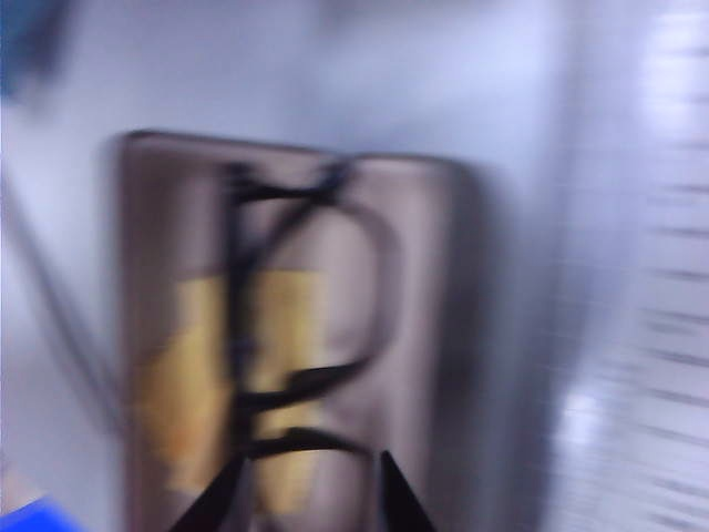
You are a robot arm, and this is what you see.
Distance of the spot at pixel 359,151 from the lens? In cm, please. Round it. 16 centimetres
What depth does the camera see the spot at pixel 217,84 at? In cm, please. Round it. 17 centimetres
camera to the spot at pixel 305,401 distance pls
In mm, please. 170 millimetres
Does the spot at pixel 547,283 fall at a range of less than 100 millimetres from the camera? no
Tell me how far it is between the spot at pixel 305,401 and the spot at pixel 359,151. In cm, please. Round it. 8 centimetres
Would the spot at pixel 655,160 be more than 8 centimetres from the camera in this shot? yes
